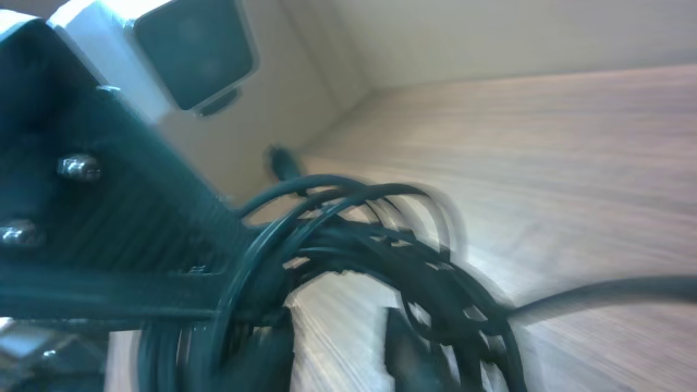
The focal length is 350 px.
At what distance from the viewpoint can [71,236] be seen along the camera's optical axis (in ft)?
0.273

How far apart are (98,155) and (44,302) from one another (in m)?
0.037

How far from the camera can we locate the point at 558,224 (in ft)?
1.093

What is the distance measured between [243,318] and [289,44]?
0.827 metres

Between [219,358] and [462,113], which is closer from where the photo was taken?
[219,358]

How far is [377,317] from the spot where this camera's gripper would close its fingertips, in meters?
0.281

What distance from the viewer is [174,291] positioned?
0.269 ft

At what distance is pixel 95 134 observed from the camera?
9.3 cm

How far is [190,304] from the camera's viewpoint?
0.082 m

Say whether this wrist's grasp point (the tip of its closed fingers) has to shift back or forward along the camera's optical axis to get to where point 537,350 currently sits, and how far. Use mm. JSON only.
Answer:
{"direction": "forward", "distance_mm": 165}

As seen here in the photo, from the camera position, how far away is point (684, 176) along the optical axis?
0.304 meters

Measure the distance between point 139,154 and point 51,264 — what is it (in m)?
0.032

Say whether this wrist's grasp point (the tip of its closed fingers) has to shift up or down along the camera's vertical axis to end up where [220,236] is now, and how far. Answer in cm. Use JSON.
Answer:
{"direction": "up", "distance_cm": 2.4}

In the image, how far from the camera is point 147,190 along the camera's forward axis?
0.090m

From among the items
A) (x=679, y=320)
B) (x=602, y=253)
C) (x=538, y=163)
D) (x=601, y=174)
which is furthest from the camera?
(x=538, y=163)

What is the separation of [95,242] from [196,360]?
1.47 inches

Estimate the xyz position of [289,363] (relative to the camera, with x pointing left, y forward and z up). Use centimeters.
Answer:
(1.3, 8.0, -3.8)

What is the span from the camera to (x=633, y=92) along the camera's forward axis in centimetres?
41.9

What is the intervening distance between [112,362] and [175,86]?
605 millimetres

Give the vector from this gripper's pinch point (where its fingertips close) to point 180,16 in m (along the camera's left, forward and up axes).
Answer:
(0.059, 0.031, 0.099)

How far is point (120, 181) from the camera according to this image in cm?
9.0

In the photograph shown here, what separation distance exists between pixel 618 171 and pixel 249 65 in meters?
0.365

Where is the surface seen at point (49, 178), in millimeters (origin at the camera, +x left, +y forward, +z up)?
(73, 87, 4)

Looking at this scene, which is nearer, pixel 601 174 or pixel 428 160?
pixel 601 174

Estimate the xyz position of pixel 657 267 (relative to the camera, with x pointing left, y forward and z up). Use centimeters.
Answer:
(-23.3, 26.1, -5.4)

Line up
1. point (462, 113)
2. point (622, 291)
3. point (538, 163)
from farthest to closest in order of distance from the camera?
point (462, 113), point (538, 163), point (622, 291)

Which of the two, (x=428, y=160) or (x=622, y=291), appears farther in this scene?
(x=428, y=160)
